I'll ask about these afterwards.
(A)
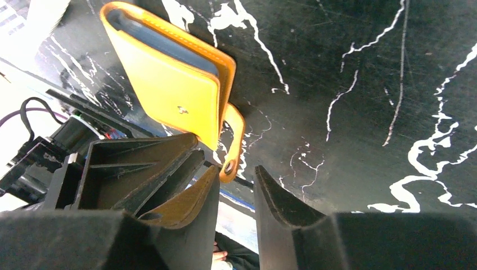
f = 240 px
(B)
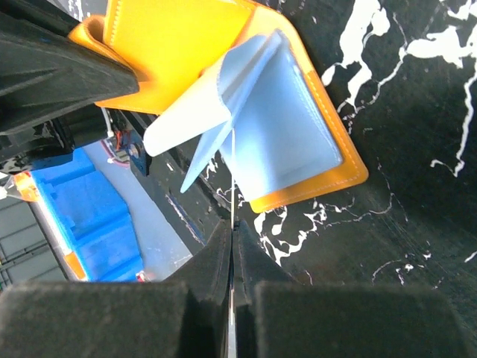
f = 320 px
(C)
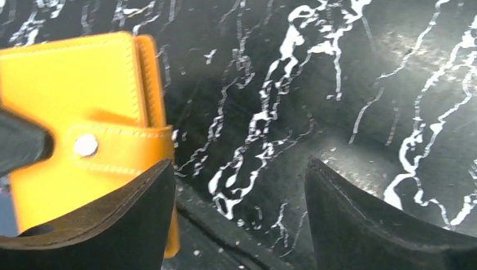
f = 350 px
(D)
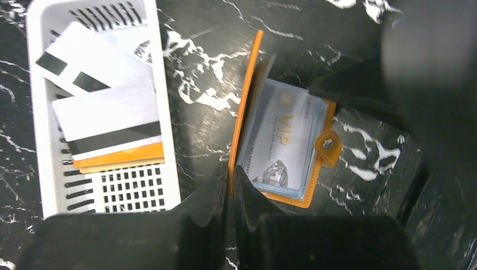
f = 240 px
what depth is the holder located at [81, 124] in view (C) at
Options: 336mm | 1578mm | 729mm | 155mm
155mm

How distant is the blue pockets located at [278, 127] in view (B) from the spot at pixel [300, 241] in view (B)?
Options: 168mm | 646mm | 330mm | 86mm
86mm

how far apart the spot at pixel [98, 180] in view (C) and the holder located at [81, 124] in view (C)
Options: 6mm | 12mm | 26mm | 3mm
26mm

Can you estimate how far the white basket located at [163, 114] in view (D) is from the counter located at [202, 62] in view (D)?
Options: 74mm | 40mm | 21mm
74mm

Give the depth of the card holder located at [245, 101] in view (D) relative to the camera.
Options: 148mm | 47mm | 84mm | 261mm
148mm

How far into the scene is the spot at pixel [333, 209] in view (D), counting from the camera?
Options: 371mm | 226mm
226mm

